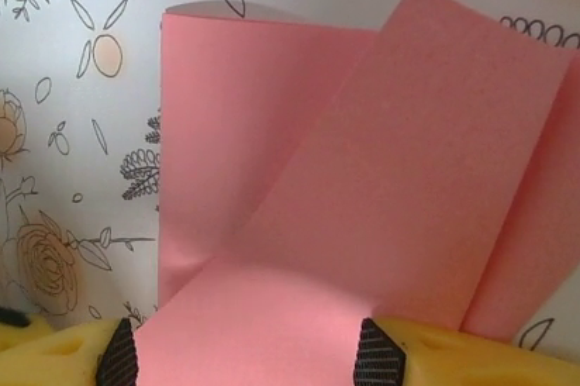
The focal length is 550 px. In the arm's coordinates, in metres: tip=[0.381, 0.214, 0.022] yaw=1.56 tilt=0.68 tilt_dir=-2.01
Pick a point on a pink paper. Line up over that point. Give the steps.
Pink paper: at (247, 86)
Where the gripper would land: (277, 322)
Gap right in the image ~ -0.005 m
Gap up in the image ~ 0.043 m
Image right, in the arm's axes = (cos(yaw), sin(yaw)) = (cos(1.56), sin(1.56)) = (0.011, 1.000)
Image up, in the arm's axes = (-sin(yaw), cos(yaw)) = (-1.000, 0.011)
Move = gap right * image right + gap up * image up = -0.005 * (0.011, 1.000) + 0.043 * (-1.000, 0.011) = (-0.043, -0.005) m
New position = tip + move = (0.381, 0.214) + (-0.043, -0.005) = (0.338, 0.209) m
Length of the move = sqrt((-0.043)**2 + (-0.005)**2) = 0.043 m
Lined up to begin with (within 0.02 m)? 0.043 >= 0.02, so no
